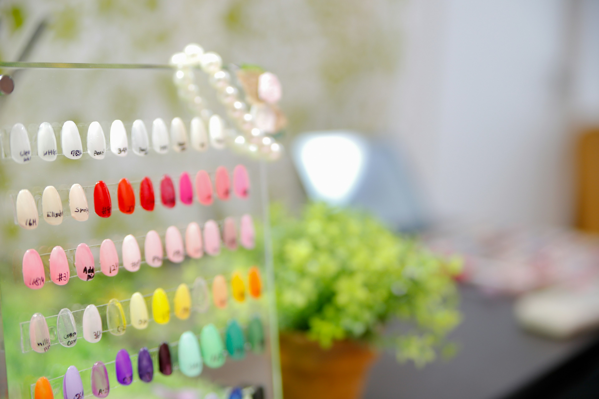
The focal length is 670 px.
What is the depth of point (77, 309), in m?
0.422
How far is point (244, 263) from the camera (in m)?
0.519
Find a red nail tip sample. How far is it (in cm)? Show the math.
Pixel: (102, 200)
Opposite edges: (99, 181), (104, 217)
Apparent size = √((104 − 99)² + (217 − 181)²) = 36 px
True size ≈ 2.3 cm
Depth = focal length × true size ÷ apparent size = 670 × 2.3 ÷ 36 = 42.8 cm
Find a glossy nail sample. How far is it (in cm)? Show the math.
Pixel: (189, 354)
Opposite edges: (186, 331), (192, 376)
Apparent size = √((192 − 186)² + (376 − 331)²) = 45 px
True size ≈ 3.1 cm
Depth = focal length × true size ÷ apparent size = 670 × 3.1 ÷ 45 = 46.2 cm
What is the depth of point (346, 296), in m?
0.559
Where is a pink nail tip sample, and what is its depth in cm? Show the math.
Pixel: (59, 266)
Opposite edges: (57, 245), (61, 284)
Apparent size = √((61 − 57)² + (284 − 245)²) = 39 px
True size ≈ 2.4 cm
Depth = focal length × true size ÷ apparent size = 670 × 2.4 ÷ 39 = 41.2 cm
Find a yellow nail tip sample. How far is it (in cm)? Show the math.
Pixel: (183, 302)
Opposite edges: (183, 284), (183, 319)
Apparent size = 319 − 284 = 35 px
True size ≈ 2.4 cm
Depth = focal length × true size ÷ apparent size = 670 × 2.4 ÷ 35 = 45.9 cm
